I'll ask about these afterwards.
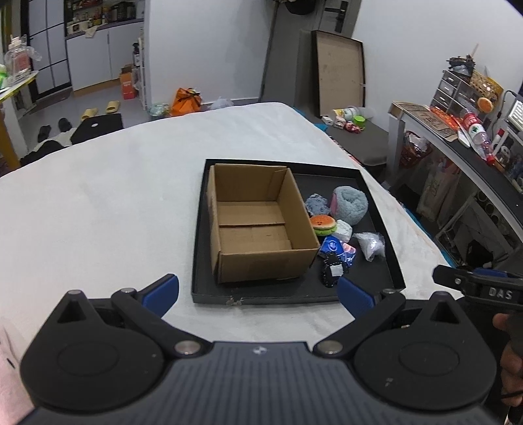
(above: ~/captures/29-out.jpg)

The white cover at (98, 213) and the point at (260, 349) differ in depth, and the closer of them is the point at (260, 349).
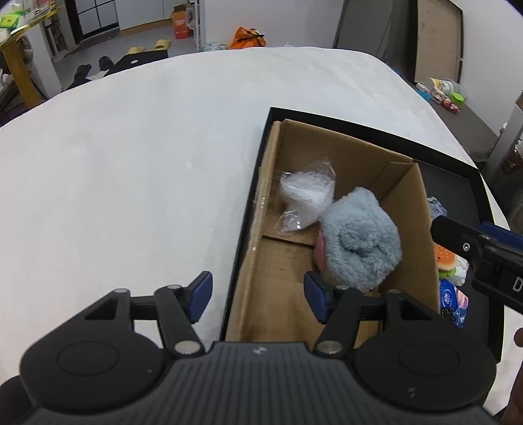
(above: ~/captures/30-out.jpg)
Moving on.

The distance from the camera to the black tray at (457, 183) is 0.315 m.
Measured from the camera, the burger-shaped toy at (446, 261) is 0.214 m away.
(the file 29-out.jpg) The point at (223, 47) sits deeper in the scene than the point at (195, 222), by 0.898 m.
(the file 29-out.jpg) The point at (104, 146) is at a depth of 0.598 m.
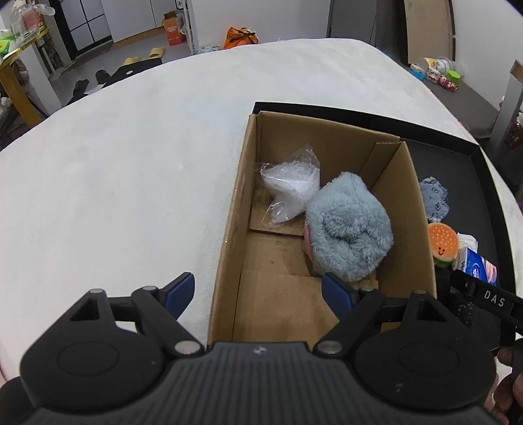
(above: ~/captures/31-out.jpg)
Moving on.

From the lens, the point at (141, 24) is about 1.612 m away.
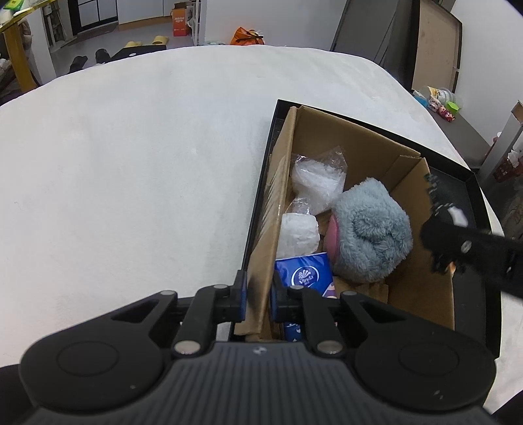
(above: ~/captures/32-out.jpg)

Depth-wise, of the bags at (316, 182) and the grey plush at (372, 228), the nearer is the grey plush.
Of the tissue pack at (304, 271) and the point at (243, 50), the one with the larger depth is the point at (243, 50).
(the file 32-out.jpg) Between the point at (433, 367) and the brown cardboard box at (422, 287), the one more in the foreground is the point at (433, 367).
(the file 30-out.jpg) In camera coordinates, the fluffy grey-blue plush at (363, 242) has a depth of 0.180 m.
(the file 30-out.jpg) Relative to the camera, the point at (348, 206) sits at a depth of 0.193 m.
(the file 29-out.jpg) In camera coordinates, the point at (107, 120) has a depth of 1.118 m.
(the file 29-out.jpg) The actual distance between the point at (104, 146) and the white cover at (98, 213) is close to 0.277 m.
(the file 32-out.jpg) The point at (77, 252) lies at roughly 0.203 m from the camera.
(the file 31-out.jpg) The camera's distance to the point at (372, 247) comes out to 0.172 m.
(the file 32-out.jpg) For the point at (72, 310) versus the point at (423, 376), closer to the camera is the point at (423, 376).
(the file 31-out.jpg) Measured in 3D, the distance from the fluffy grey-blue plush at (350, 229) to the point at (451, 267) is 0.167 m.
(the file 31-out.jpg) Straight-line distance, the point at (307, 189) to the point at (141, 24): 2.604 m.
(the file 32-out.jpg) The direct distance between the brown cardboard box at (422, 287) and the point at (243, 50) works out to 0.568 m.
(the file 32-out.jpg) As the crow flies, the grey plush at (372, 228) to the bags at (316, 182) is 0.064 m.
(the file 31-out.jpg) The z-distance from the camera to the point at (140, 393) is 0.039 m.
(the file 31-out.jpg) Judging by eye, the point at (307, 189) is 0.213 m from the camera.
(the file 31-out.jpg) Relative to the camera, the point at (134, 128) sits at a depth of 0.357 m.
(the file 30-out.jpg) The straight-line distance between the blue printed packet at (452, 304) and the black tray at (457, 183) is 0.231 m.
